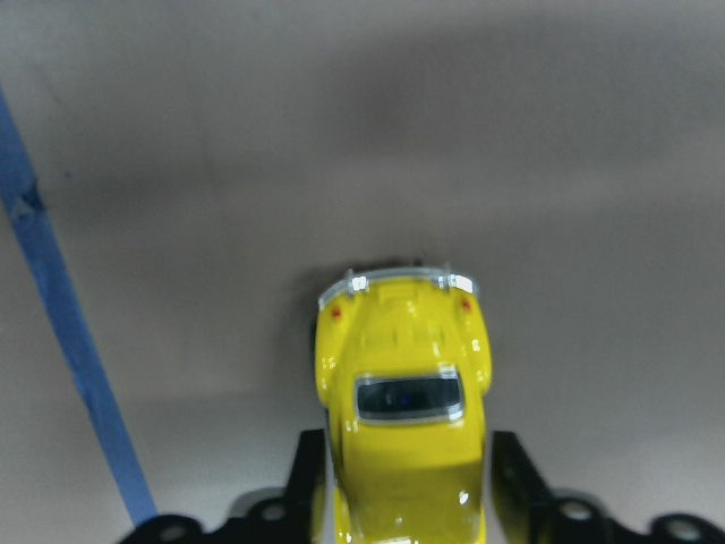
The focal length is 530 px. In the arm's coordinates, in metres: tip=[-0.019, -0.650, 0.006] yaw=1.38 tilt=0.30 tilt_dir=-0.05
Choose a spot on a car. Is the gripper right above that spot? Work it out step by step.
Car: pixel (401, 337)
Where the gripper would land: (400, 424)
Gap right in the image ≈ -0.003 m
Gap up in the image ≈ 0.048 m
Image right, in the arm's axes = (cos(yaw), sin(yaw)) = (cos(1.38), sin(1.38)) = (0.190, 0.982)
Image up, in the arm's axes = (-sin(yaw), cos(yaw)) = (-0.982, 0.190)
Move = gap right * image right + gap up * image up = -0.003 * (0.190, 0.982) + 0.048 * (-0.982, 0.190) = (-0.048, 0.006) m
New position = tip + move = (-0.019, -0.650) + (-0.048, 0.006) = (-0.067, -0.644) m
Length of the move = sqrt((-0.048)^2 + 0.006^2) = 0.048 m
Lined up (within 0.02 m)? 0.048 >= 0.02, so no
